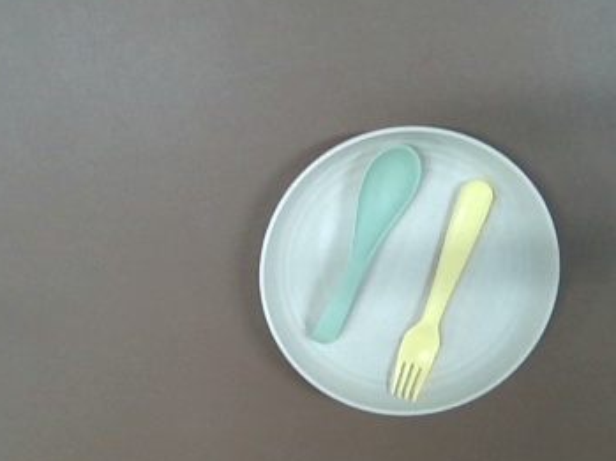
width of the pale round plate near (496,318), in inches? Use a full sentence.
From the image, the width of the pale round plate near (496,318) is estimated at 7.8 inches.
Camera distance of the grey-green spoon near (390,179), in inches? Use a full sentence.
The distance from the camera to the grey-green spoon near (390,179) is 17.6 inches.
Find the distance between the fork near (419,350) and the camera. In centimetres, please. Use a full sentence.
The fork near (419,350) is at a depth of 48.5 centimetres.
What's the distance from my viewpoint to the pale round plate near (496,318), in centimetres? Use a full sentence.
In camera coordinates, the pale round plate near (496,318) has a depth of 48.1 centimetres.
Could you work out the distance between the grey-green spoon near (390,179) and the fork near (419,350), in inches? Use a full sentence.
The straight-line distance between the grey-green spoon near (390,179) and the fork near (419,350) is 4.9 inches.
